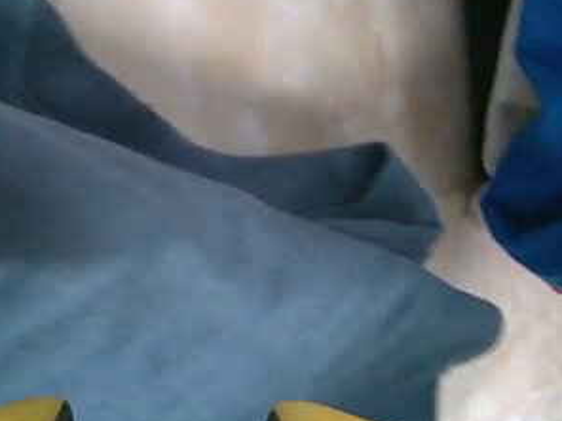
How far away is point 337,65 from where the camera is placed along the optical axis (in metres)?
0.25

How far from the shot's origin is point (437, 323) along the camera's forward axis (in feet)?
0.64

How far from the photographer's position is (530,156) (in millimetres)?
289

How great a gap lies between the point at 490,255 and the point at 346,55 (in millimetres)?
148

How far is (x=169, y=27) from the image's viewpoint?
0.621 ft

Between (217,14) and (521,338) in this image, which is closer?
(217,14)

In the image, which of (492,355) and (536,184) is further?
(492,355)

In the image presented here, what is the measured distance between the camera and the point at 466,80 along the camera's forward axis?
328 mm

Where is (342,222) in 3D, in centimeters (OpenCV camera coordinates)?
(1.8, 0.3, 22.9)

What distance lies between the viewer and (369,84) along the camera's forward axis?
0.879 feet

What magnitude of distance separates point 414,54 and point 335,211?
89 millimetres

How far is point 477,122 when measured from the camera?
1.103 ft

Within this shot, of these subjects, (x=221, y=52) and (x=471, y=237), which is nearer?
(x=221, y=52)

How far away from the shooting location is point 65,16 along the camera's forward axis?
16.3 cm

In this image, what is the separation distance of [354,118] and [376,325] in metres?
0.10

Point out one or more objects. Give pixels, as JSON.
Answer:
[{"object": "blue cloth", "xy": [46, 310]}]

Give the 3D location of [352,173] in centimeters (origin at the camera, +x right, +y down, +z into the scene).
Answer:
(2.2, -1.2, 24.7)

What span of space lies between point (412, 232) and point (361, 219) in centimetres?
1.8
